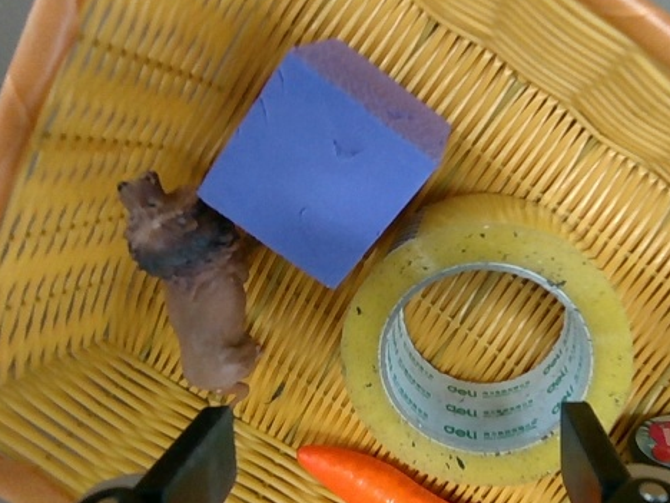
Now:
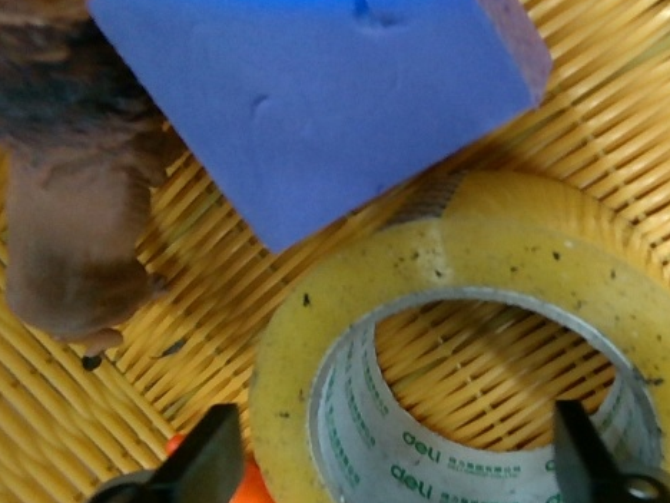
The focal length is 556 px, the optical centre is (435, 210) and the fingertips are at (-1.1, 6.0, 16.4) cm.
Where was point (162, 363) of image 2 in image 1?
[274, 404]
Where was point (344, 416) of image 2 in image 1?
[404, 380]
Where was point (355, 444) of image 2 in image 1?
[417, 397]
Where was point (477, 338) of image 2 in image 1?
[472, 309]
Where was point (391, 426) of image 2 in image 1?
[438, 384]
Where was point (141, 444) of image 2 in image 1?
[279, 466]
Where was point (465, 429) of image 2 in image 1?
[488, 372]
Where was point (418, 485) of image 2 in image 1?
[466, 411]
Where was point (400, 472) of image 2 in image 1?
[452, 407]
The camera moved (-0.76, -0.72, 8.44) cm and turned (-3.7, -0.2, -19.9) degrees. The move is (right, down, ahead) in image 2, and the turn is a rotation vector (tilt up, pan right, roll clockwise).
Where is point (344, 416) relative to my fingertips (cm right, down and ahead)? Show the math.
Match in image 1: (404, 380)
Lens distortion: small
Without the rotation = (404, 380) rotated by (3.7, 0.2, 19.9) degrees = (357, 322)
Disparity in y = 322 − 416 = -94 px
Pixels from centre = 322 − 210 = 112 px
Depth = (focal length × move down − pixels from centre × move ahead) / disparity = (556 × (-0.72) − 112 × 8.44) / (-94) = (-400.32 − 945.28) / (-94) = -1345.6 / (-94) = 14.3 cm
Right of the camera = (x − centre x) × depth / focal length = (344 − 435) × 14.3 / 556 = -2.3 cm
Down from the camera = (y − centre y) × depth / focal length = (416 − 210) × 14.3 / 556 = 5.3 cm
Offset = (right, down, depth) − fingertips = (-2.3, 5.3, 14.3) − (-1.1, 6.0, 16.4) = (-1.2, -0.7, -2.1) cm
Between the fingers? yes
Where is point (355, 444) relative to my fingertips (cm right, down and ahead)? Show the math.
Match in image 1: (417, 397)
Lens distortion: small
Without the rotation = (417, 397) rotated by (3.7, 0.2, 19.9) degrees = (364, 342)
Disparity in y = 342 − 444 = -102 px
Pixels from centre = 342 − 210 = 132 px
Depth = (focal length × move down − pixels from centre × move ahead) / disparity = (556 × (-0.72) − 132 × 8.44) / (-102) = (-400.32 − 1114.08) / (-102) = -1514.4 / (-102) = 14.8 cm
Right of the camera = (x − centre x) × depth / focal length = (355 − 435) × 14.8 / 556 = -2.1 cm
Down from the camera = (y − centre y) × depth / focal length = (444 − 210) × 14.8 / 556 = 6.2 cm
Offset = (right, down, depth) − fingertips = (-2.1, 6.2, 14.8) − (-1.1, 6.0, 16.4) = (-1.0, 0.2, -1.6) cm
Between the fingers? yes
